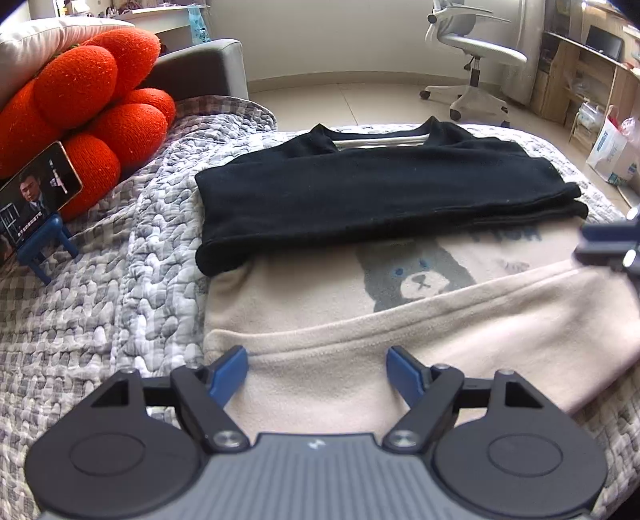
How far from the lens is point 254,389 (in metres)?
0.148

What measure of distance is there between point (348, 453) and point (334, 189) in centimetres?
21.6

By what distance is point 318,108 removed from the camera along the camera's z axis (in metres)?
1.427

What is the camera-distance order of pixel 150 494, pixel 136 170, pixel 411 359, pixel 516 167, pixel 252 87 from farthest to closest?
pixel 252 87, pixel 136 170, pixel 516 167, pixel 411 359, pixel 150 494

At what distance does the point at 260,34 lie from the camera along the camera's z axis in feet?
4.583

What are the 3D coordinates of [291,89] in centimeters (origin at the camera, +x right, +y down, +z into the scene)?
(-16.1, -128.1, 168.7)

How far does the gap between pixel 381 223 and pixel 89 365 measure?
26.0 cm

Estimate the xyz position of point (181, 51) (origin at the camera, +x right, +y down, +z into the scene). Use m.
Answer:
(-0.273, -0.470, 0.429)

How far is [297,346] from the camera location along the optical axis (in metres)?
0.161

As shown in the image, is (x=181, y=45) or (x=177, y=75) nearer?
(x=177, y=75)

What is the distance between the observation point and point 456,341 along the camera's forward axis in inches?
6.35

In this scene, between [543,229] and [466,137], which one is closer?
[543,229]

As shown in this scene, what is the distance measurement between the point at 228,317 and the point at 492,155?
1.034ft

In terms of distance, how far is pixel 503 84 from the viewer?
156.2 cm

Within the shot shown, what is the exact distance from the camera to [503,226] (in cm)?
22.1

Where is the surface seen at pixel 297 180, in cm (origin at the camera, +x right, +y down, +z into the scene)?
(-1.5, -8.7, 24.8)

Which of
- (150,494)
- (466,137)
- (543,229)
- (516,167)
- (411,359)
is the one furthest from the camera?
(466,137)

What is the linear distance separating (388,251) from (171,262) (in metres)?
0.171

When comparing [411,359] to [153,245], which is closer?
[411,359]

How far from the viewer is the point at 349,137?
0.314 meters

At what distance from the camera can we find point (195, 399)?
0.076 metres

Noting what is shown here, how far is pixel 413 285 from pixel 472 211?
0.293 ft

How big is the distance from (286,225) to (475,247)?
0.480 feet
